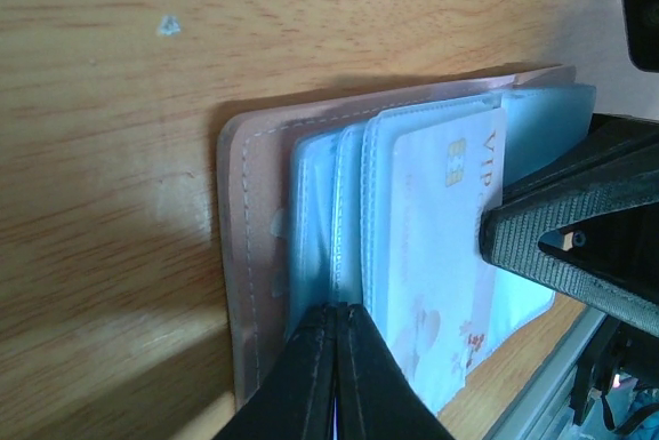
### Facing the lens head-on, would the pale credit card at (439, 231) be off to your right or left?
Left

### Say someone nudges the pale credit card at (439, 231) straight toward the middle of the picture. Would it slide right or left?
Left

